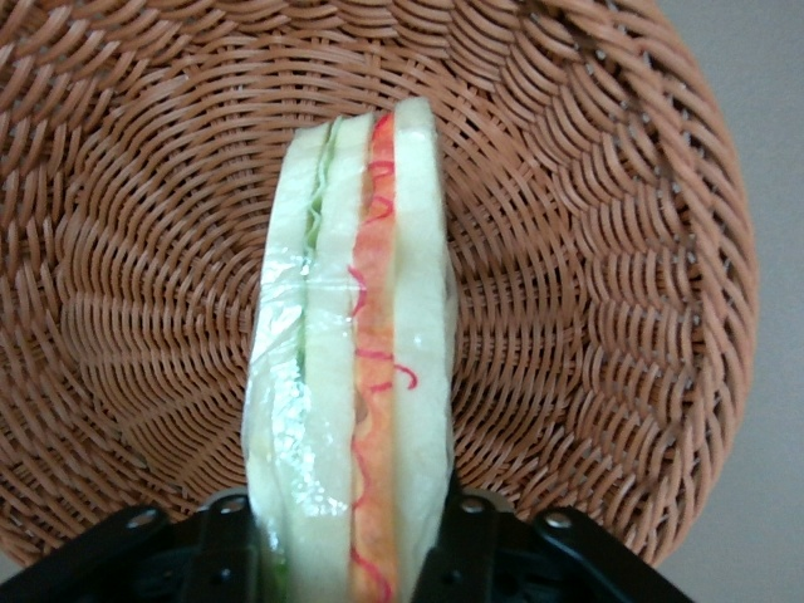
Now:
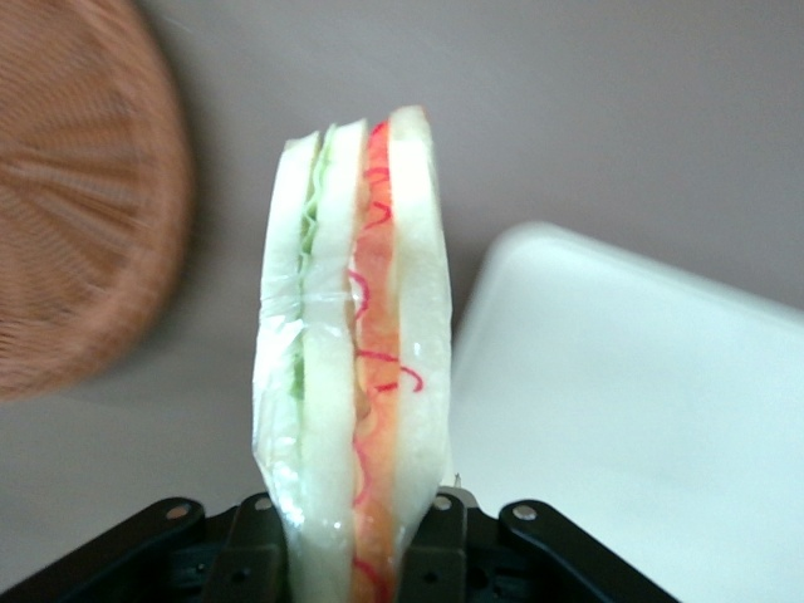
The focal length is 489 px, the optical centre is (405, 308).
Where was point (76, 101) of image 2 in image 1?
[506, 335]
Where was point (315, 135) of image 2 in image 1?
moved
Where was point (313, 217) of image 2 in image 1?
moved
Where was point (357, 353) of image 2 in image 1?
moved
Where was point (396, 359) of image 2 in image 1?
moved
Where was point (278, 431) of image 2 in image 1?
moved
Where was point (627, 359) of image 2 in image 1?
out of view
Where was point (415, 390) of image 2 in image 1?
moved
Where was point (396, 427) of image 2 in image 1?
moved
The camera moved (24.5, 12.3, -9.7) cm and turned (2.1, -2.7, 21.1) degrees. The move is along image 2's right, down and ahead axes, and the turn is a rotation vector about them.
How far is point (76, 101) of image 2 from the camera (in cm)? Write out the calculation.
In image 1: (506, 335)
Lens distortion: small
Without the rotation = (506, 335) rotated by (-2.1, 2.7, -21.1) degrees = (536, 310)
Disparity in x = 536 - 76 = 460 px
Pixels from centre = 536 - 405 = 131 px
Depth = (focal length * move right - pixels from centre * move ahead) / disparity = (489 * 24.5 - 131 * (-9.7)) / 460 = (11980.5 - (-1270.7)) / 460 = 13251.2 / 460 = 28.8 cm
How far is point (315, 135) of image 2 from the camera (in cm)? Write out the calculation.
In image 1: it moved, so can't triangulate
Depth by eye ~ 16.2 cm
